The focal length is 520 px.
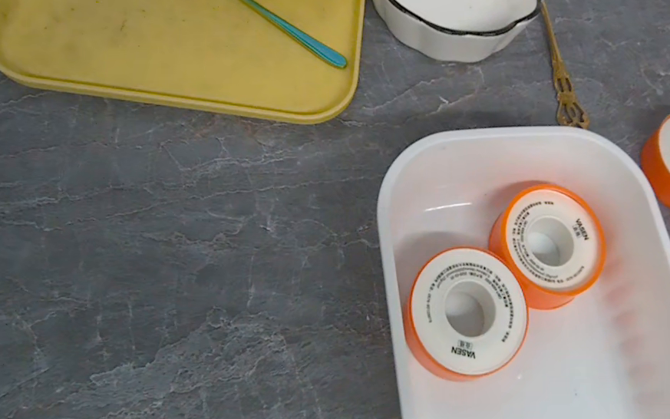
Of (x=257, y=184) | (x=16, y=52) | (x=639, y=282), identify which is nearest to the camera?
(x=639, y=282)

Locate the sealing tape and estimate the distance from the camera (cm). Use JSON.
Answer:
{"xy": [469, 315], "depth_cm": 29.1}

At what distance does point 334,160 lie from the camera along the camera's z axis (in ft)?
1.15

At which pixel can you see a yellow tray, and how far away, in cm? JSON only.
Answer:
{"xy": [162, 35], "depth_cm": 38.0}

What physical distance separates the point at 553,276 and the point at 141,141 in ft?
0.87

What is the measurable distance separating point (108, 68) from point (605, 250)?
33.6cm

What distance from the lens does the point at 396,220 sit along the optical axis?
11.99 inches

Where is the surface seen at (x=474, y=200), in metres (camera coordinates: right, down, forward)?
(0.093, -0.005, 0.328)

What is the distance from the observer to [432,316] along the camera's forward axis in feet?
0.91

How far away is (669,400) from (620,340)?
0.149 ft

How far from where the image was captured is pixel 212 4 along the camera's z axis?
0.39m

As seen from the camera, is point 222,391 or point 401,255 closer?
point 222,391

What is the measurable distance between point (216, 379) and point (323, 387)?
0.06 m

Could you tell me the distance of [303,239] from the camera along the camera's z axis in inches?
12.97

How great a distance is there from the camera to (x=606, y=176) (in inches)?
11.42

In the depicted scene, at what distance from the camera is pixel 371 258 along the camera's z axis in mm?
324

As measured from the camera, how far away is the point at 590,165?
292mm

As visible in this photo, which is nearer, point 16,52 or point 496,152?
point 496,152

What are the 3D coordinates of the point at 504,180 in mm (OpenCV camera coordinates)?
(109, -17, 314)
